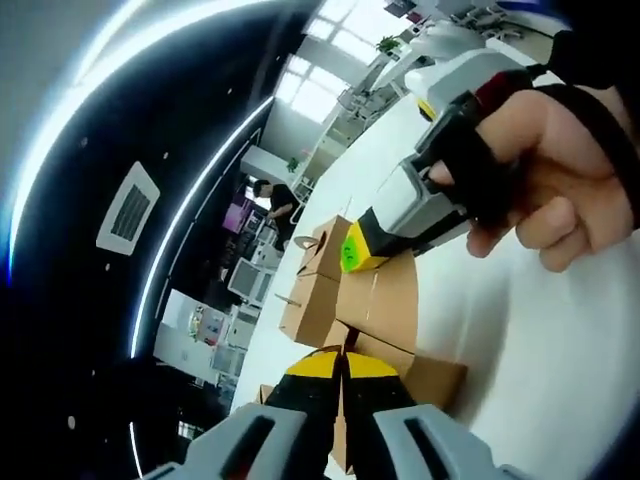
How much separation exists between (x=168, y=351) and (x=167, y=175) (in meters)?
3.975

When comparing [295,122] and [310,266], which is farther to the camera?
[295,122]

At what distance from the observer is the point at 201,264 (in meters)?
4.451

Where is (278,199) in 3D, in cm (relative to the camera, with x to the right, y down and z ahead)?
(-69.8, -69.5, 243.5)

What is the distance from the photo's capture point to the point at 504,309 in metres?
0.127

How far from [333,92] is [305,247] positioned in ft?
16.890

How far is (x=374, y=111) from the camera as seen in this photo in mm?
3743

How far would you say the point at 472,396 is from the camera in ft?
0.373

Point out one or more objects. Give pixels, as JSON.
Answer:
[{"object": "white table", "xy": [540, 360]}]

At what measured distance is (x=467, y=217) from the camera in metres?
0.102

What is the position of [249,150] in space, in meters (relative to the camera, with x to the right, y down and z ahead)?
(-2.591, -3.182, 5.373)

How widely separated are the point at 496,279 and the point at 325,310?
8.27 inches

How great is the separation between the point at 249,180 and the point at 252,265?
4.196 metres

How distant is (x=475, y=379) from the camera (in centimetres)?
12.0

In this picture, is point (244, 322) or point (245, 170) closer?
point (244, 322)

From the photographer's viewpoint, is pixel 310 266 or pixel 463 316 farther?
pixel 310 266

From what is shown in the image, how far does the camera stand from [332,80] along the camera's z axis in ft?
11.613

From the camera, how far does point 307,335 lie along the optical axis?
0.852ft
